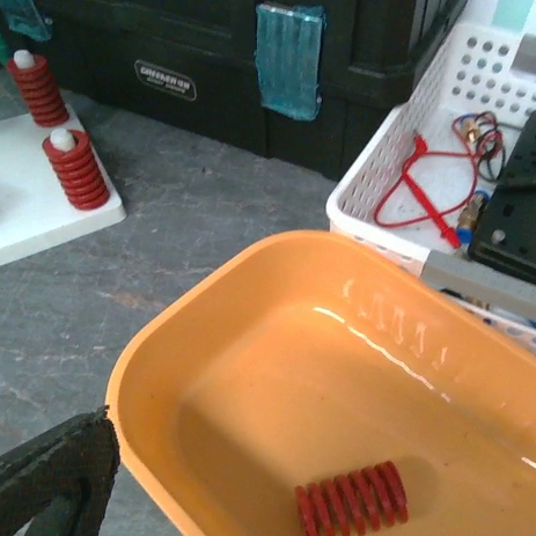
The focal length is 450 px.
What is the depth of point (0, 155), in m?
0.37
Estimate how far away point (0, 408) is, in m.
0.26
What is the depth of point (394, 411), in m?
0.27
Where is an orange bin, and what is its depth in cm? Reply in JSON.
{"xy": [309, 364], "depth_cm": 28.0}
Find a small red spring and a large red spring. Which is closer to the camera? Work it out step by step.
Small red spring: at (75, 167), depth ≈ 30.5 cm
Large red spring: at (351, 500), depth ≈ 20.9 cm
Comparison: 20.9 < 30.5
Closer to the camera: large red spring
